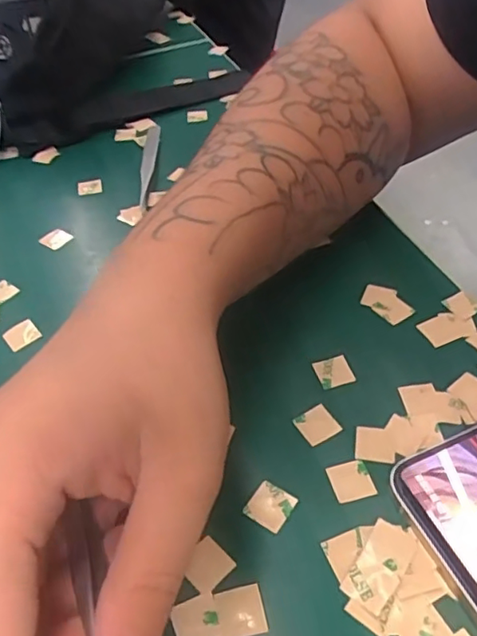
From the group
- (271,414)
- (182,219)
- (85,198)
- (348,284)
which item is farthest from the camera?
(85,198)

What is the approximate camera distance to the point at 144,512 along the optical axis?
0.15 m

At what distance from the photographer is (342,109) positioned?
0.891ft

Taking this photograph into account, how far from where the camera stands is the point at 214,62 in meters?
0.53

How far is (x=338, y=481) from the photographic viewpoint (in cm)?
21.4

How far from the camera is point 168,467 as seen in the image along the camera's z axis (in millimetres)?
152

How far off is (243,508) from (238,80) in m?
0.38

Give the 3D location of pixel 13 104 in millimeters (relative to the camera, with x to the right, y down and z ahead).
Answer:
(-165, -157, 412)

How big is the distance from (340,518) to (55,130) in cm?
34.5

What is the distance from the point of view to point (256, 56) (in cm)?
115.0

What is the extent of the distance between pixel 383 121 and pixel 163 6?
16.04 inches

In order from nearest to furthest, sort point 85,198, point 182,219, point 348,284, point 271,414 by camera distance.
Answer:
1. point 182,219
2. point 271,414
3. point 348,284
4. point 85,198

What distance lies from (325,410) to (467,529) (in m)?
0.07

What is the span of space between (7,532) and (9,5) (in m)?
0.40

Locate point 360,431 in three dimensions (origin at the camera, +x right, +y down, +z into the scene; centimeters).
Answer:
(5.0, 4.6, 22.8)

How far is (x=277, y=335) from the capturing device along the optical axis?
10.35 inches

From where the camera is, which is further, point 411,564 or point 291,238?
point 291,238

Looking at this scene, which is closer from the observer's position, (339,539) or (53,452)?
(53,452)

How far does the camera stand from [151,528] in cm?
14.8

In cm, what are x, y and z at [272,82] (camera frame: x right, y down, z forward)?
(1.7, -11.6, 27.5)

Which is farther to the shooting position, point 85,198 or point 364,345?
point 85,198

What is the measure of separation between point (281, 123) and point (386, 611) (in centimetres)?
19.7

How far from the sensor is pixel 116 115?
42.9cm
